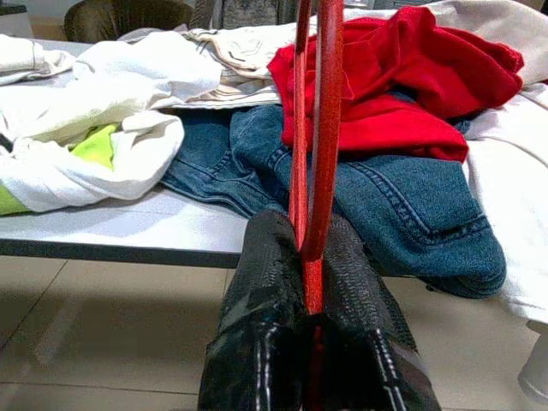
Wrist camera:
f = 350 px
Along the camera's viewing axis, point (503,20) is 365 millimetres out.
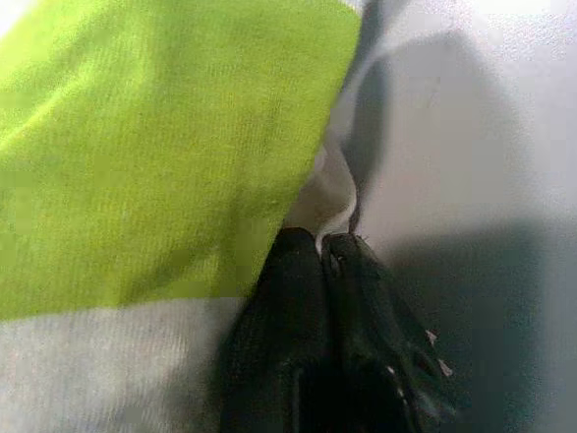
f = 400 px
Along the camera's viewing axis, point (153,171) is 61 millimetres out.
